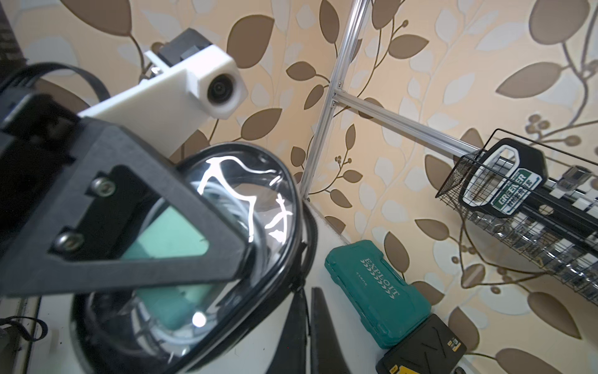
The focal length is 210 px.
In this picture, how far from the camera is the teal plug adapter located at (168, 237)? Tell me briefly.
The z-distance from the camera to the teal plug adapter located at (168, 237) is 96 millimeters.

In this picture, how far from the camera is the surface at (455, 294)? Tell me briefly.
The z-distance from the camera to the surface at (455, 294) is 534 millimeters.

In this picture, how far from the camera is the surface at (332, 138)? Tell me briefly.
The z-distance from the camera to the surface at (332, 138) is 798 millimeters.

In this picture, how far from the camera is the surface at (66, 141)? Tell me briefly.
The z-distance from the camera to the surface at (66, 141) is 96 millimeters.

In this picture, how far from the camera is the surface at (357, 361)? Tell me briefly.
The z-distance from the camera to the surface at (357, 361) is 434 millimeters.

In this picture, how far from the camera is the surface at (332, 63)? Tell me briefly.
The z-distance from the camera to the surface at (332, 63) is 717 millimeters.

